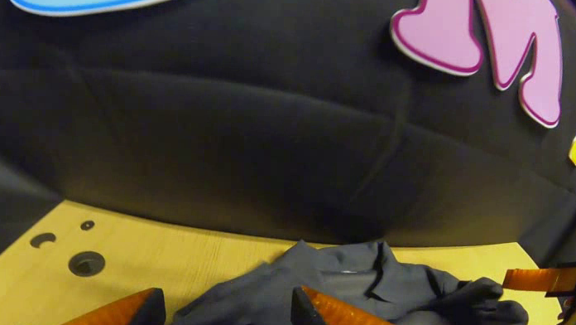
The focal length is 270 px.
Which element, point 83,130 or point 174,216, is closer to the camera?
point 83,130

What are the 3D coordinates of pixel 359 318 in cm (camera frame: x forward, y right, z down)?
(10.4, 3.9, 8.2)

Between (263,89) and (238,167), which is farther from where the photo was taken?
(238,167)

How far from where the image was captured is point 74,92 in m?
0.194

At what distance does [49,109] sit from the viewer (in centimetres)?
19.7

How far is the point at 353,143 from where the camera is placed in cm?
26.3

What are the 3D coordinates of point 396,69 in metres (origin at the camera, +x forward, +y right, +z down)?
(0.218, 0.104, -0.096)

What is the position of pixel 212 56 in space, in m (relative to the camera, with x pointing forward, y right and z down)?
(0.200, -0.059, -0.102)

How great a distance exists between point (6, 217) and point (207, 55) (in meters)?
0.456

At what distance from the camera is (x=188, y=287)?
10.55 inches

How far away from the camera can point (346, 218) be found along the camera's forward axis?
33.4 centimetres

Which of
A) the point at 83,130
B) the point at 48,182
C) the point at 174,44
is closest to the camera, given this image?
the point at 174,44

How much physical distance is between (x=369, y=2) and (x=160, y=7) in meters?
0.174

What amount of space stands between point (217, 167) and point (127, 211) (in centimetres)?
18.3

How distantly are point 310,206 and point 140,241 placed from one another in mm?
239

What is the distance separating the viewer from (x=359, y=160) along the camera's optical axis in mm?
276

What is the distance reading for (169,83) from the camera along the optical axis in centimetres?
20.8

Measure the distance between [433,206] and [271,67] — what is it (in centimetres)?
30.0

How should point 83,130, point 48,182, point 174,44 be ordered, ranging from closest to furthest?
point 174,44 → point 83,130 → point 48,182

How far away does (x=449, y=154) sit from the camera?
0.279 metres

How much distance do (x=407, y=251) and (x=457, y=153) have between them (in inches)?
9.02

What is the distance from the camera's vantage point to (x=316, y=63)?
0.212 meters

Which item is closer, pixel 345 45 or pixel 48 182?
pixel 345 45
